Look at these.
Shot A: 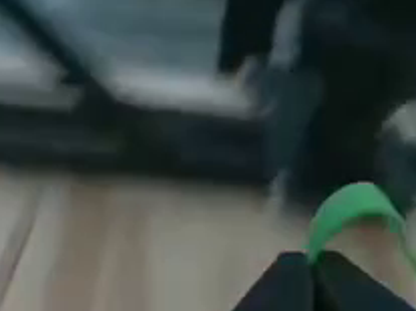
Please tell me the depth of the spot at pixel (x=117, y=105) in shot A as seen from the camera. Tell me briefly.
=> About 18.1 inches.
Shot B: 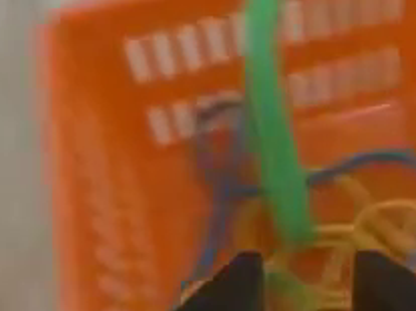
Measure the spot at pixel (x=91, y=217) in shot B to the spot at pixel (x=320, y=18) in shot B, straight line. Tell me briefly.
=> roughly 3.2 inches
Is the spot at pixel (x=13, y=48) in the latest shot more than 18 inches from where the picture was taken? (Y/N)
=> N
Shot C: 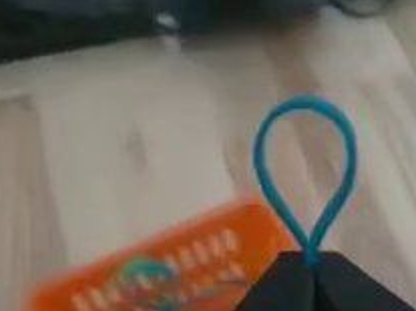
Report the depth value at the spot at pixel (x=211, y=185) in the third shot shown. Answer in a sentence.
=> I'd say 14.4 inches.
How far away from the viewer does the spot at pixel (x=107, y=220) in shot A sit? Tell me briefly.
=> 17.7 inches from the camera.
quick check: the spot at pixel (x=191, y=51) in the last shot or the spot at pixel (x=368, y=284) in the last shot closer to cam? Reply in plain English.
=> Going with the spot at pixel (x=368, y=284) in the last shot.
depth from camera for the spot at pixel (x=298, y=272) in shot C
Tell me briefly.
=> 3.8 inches from the camera.
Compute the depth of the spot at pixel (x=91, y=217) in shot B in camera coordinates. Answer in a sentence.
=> I'd say 5.6 inches.
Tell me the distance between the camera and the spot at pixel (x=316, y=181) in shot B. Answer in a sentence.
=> It's about 7.4 inches away.
